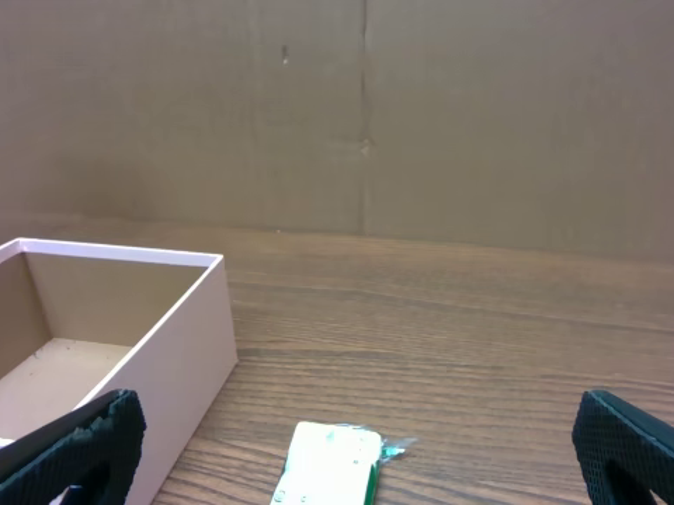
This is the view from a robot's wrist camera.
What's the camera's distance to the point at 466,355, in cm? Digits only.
40.8
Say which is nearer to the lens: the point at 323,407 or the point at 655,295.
point at 323,407
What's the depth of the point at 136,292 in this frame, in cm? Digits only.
40.0
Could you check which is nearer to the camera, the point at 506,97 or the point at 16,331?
point at 16,331
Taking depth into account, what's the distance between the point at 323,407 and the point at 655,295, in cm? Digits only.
40.2
